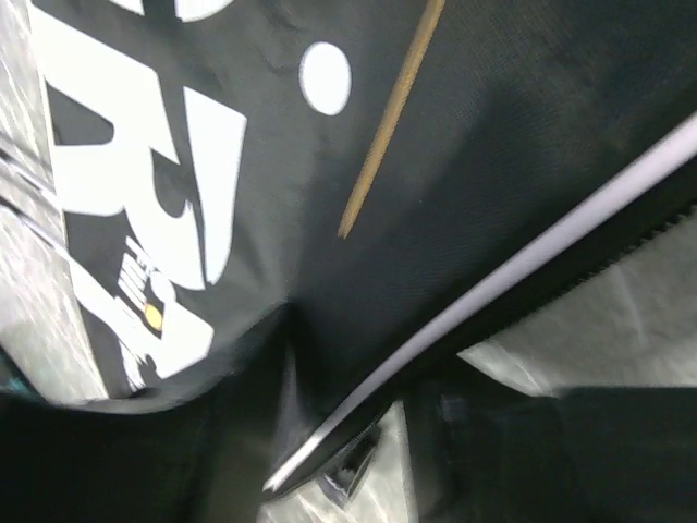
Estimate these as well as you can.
distance from camera to the point at x=485, y=62: 3.4 inches
the point at x=81, y=36 camera depth: 5.6 inches
distance between the point at x=613, y=291 and the point at x=656, y=327: 0.5 inches
true distance the point at x=171, y=158 to the point at x=485, y=62: 4.3 inches
range to the point at x=613, y=291: 4.1 inches
the point at x=171, y=158 range from camera: 5.8 inches
